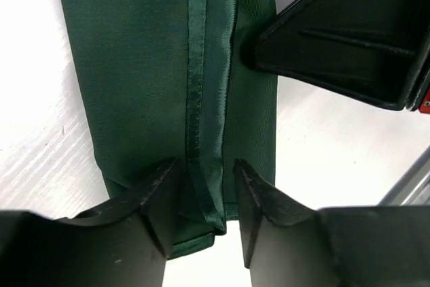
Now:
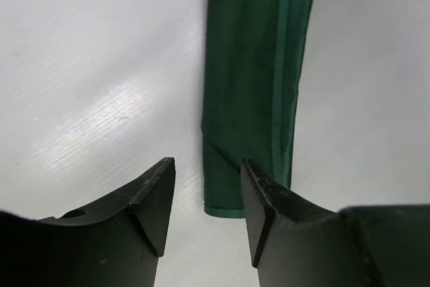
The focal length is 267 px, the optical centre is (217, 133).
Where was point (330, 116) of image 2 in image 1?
hidden
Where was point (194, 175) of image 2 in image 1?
hidden
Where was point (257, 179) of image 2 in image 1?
on the gripper
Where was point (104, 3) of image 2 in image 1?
out of view
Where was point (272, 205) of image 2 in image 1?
on the gripper
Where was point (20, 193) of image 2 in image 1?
out of view
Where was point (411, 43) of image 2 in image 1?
out of view
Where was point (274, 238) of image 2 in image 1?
on the gripper
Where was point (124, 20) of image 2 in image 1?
out of view
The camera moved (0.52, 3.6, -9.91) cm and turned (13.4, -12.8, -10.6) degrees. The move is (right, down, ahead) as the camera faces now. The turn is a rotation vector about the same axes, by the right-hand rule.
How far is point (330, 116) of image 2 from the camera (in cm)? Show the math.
In image 1: hidden, so can't triangulate
Depth ≈ 26.7 cm
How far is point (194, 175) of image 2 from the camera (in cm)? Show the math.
In image 1: hidden, so can't triangulate
Depth ≈ 25.6 cm
